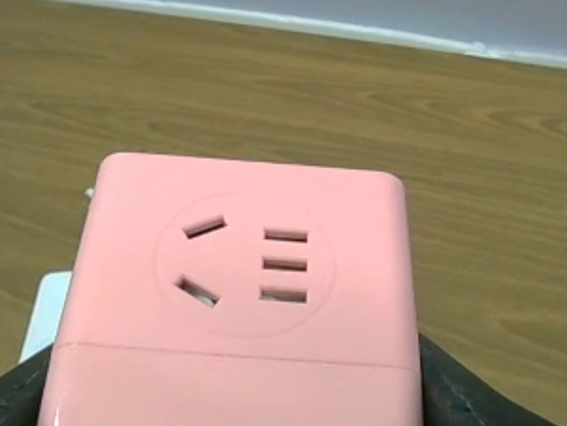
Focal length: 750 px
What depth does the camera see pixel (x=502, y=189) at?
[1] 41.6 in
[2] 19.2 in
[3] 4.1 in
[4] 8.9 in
[2]
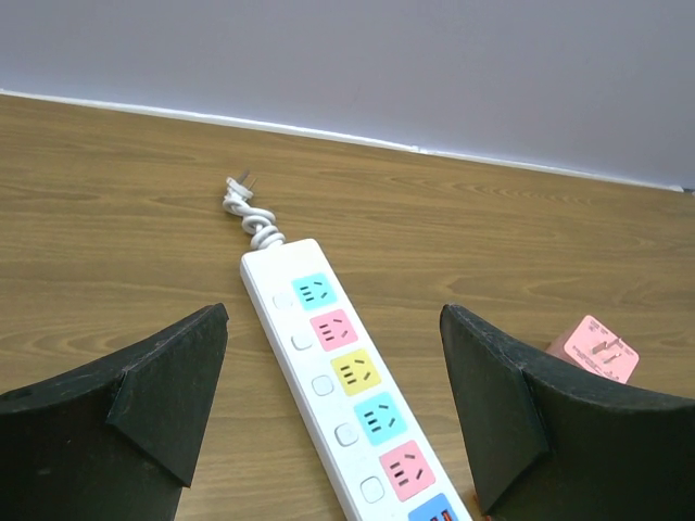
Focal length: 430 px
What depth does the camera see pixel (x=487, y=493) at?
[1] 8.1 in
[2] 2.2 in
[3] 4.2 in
[3]
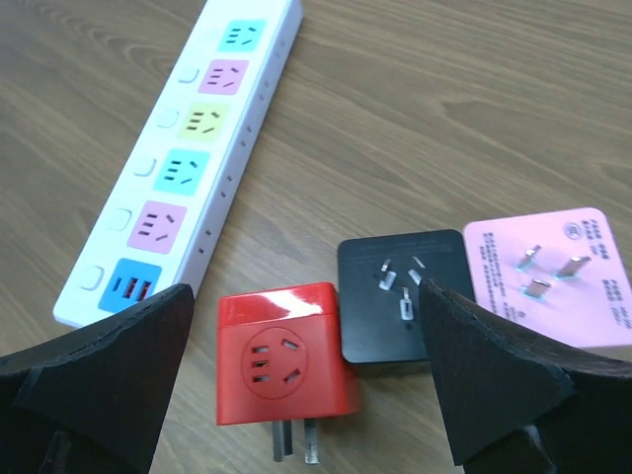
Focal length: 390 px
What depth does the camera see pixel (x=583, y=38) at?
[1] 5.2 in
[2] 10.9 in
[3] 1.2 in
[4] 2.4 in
[2]
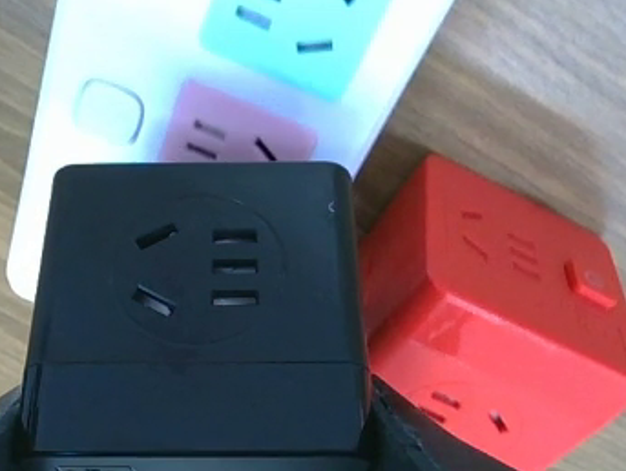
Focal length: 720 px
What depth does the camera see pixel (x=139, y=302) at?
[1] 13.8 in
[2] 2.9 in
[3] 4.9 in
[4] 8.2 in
[3]
